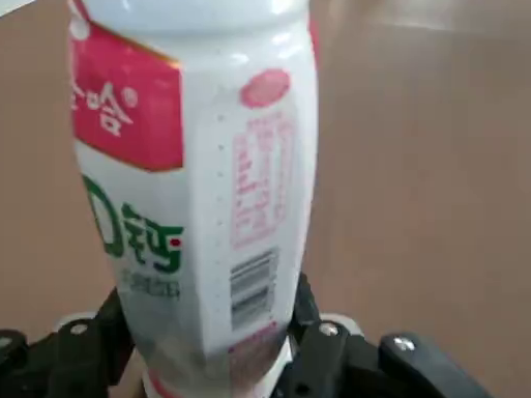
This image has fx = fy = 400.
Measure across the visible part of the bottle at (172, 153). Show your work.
True size: about 5.0 cm
Edges: (77, 153), (315, 153)
Size in pixels = 315 - 77 = 238 px
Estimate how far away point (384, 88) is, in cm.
37.5
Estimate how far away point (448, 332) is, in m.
0.19
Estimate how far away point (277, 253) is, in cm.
9.7
